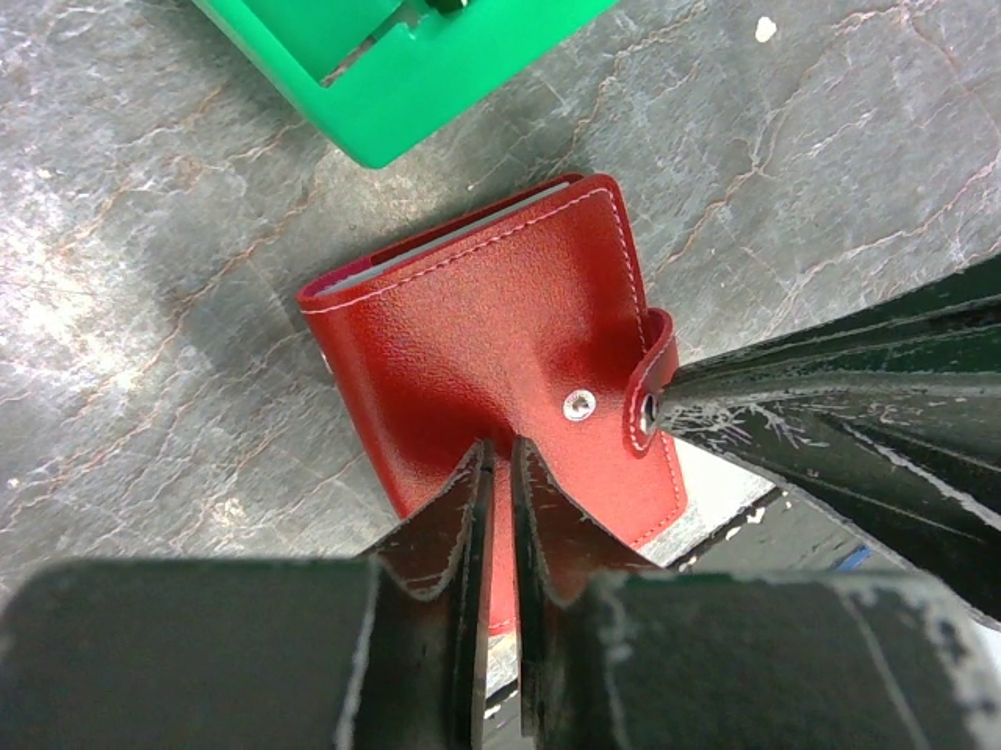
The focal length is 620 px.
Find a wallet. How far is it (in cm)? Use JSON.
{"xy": [502, 324], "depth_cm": 13.8}
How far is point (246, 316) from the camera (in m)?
0.131
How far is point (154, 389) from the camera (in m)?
0.127
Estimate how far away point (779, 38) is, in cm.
16.9
